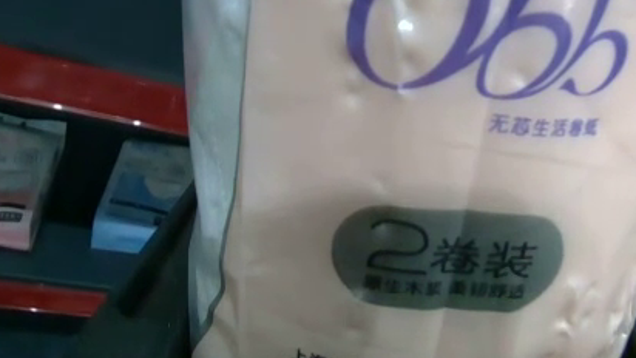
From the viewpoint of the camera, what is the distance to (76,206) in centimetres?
74.3

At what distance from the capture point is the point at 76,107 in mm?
367

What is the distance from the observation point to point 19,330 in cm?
92.8

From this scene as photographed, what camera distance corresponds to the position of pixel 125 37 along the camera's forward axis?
15.42 inches

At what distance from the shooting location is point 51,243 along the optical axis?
2.304 ft

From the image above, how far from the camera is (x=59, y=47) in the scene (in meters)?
0.364

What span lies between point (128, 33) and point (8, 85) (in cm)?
9.2

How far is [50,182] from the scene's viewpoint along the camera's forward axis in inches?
28.75

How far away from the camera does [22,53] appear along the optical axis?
35.0cm

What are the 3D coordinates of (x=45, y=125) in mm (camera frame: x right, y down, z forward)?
(-402, -78, 760)

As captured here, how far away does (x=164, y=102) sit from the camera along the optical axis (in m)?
0.374

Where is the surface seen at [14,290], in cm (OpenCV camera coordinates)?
(-38.7, 14.4, 65.5)

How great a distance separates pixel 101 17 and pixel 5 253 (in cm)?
43.1

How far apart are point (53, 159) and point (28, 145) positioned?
0.039 meters

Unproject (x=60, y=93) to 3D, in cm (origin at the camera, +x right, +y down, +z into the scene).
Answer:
(-18.1, -6.0, 36.2)
